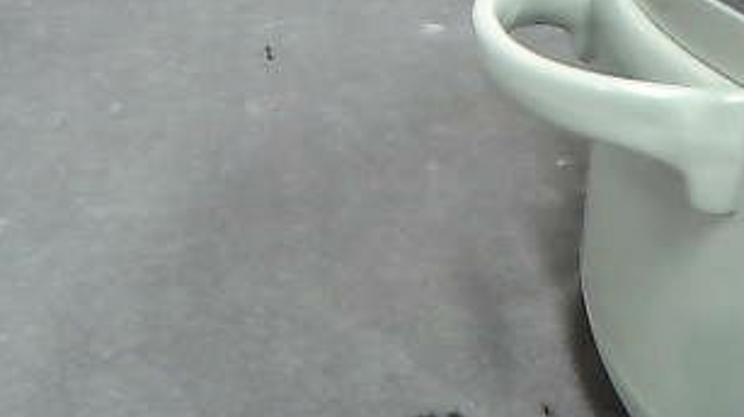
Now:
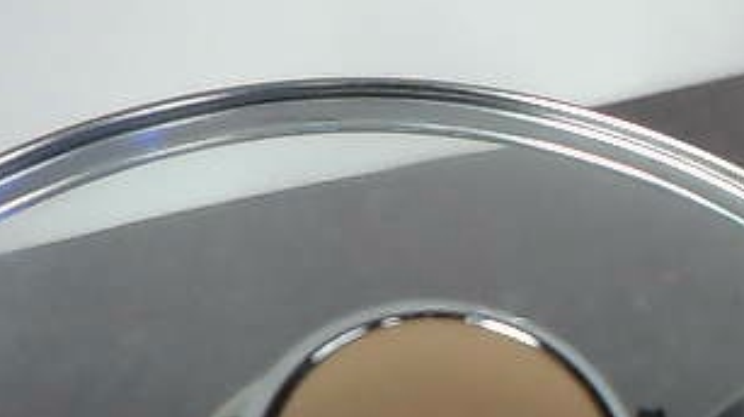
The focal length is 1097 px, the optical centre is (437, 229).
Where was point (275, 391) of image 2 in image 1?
moved
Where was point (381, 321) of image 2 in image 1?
moved
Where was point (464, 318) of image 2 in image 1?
moved
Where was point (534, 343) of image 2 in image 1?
moved
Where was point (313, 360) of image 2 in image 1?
moved
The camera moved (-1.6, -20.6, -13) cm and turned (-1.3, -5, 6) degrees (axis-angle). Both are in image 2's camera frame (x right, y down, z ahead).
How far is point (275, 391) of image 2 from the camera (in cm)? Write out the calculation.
In image 1: it moved, so can't triangulate
Depth by eye ≈ 11.2 cm
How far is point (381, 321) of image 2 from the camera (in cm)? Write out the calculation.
In image 1: it moved, so can't triangulate
Depth by eye ≈ 11.7 cm
